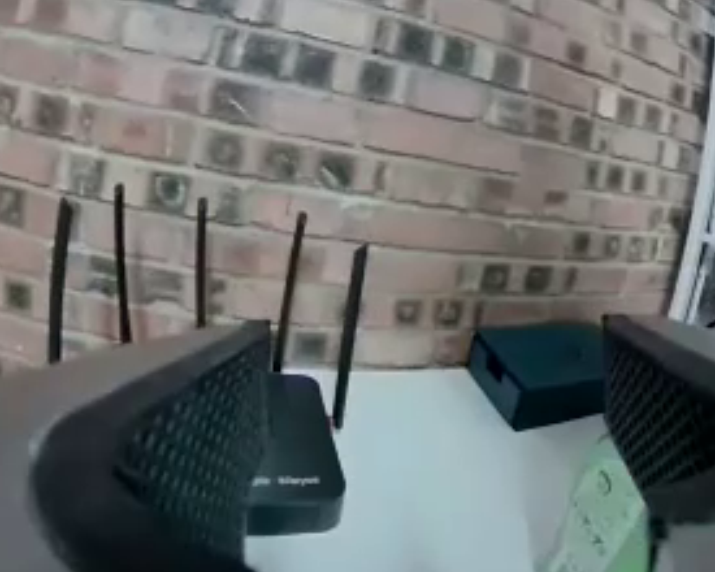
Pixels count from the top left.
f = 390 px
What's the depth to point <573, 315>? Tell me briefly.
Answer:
It's 63.4 cm away.
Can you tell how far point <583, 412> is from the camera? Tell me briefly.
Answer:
49.5 cm from the camera.
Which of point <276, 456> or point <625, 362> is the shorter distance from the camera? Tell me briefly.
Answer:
Point <625, 362>, by the look of it.
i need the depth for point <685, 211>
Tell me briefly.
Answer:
Point <685, 211> sits about 61.1 cm away.
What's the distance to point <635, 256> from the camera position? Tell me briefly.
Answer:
About 61.8 cm.
